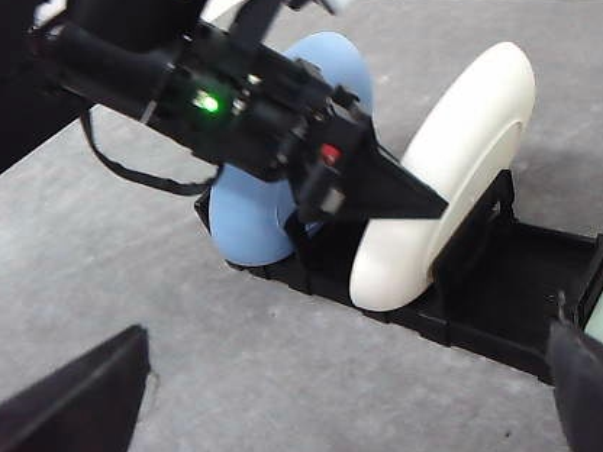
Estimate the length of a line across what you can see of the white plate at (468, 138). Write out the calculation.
True size ≈ 18.8 cm
Opposite edges: (358, 306), (524, 56)
Size in the image = √((524 - 358)² + (306 - 56)²) = 300 px
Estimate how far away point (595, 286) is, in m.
0.410
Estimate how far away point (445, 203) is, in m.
0.373
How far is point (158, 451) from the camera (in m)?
0.465
